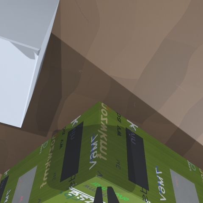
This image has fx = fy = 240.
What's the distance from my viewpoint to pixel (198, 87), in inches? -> ~7.3 in
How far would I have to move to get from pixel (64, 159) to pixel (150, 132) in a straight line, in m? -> ~0.085 m
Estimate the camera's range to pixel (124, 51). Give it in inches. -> ~6.5 in
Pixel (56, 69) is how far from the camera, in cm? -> ~17.7 cm
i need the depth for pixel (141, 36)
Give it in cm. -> ~15.7 cm
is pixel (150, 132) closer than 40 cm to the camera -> Yep
